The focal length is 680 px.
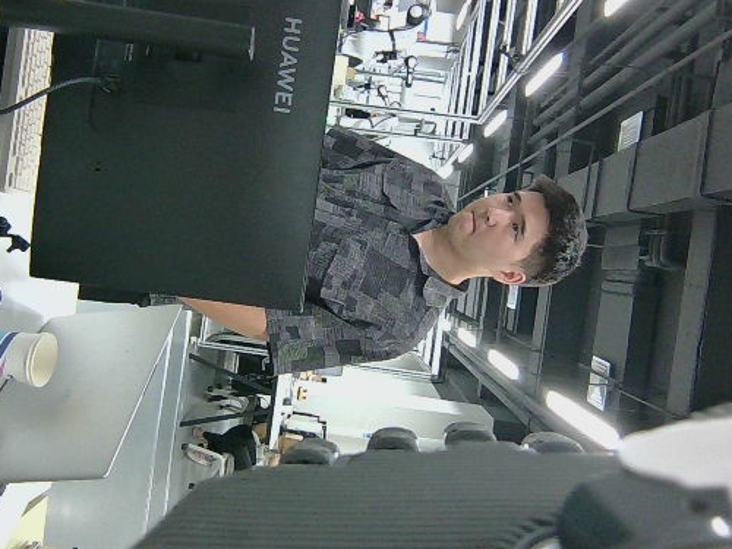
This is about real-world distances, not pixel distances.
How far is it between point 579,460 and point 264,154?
2.242 ft

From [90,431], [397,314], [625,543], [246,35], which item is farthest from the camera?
[397,314]

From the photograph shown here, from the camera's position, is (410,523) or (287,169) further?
(287,169)

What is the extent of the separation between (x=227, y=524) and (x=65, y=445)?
85.2cm

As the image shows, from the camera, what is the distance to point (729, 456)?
7.9 centimetres

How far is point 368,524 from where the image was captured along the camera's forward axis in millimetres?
85

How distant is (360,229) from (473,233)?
0.584ft

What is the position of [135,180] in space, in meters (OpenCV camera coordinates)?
(-0.259, -0.105, 0.750)

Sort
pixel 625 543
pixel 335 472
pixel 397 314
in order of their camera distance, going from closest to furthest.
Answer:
pixel 625 543 < pixel 335 472 < pixel 397 314

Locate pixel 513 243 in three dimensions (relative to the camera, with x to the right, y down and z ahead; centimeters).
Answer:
(22.7, -4.8, 106.4)

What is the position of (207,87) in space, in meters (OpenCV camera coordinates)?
(-0.177, -0.208, 0.747)

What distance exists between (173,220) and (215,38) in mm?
203

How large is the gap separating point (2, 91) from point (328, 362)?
0.586 m

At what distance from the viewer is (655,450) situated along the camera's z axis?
83mm

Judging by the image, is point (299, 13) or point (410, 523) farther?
point (299, 13)

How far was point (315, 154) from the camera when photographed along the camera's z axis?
759mm

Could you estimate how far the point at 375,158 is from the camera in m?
1.158

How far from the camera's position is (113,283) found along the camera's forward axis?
2.493ft

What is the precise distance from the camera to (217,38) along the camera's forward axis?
68.5 cm

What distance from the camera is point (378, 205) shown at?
1.115 meters

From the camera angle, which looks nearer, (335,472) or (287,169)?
(335,472)

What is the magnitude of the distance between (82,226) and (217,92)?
8.35 inches

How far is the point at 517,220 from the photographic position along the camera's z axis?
1.064 meters
